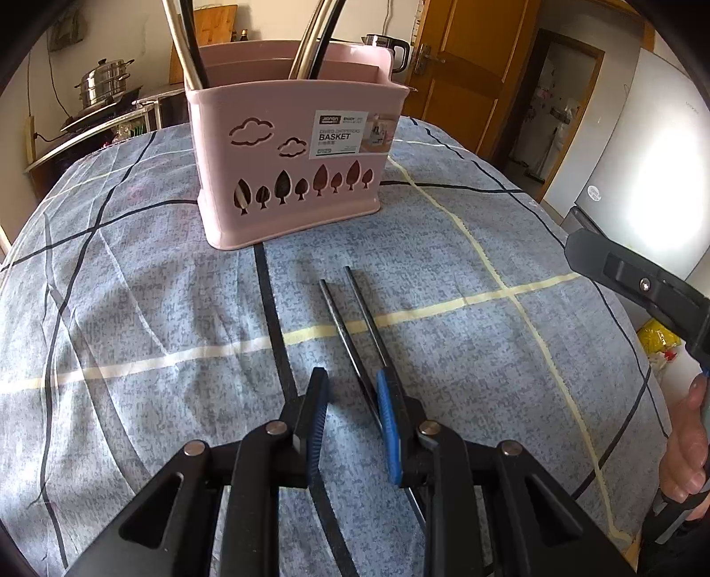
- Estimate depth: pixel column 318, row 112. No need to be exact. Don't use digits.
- Thirteen centimetres.
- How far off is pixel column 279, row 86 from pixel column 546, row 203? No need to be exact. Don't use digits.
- Three hundred one centimetres.
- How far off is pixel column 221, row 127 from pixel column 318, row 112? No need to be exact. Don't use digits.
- Six centimetres.
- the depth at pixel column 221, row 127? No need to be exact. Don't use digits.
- Eleven centimetres.
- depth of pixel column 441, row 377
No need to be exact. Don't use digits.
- Fourteen centimetres.
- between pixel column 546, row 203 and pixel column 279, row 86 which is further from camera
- Pixel column 546, row 203.
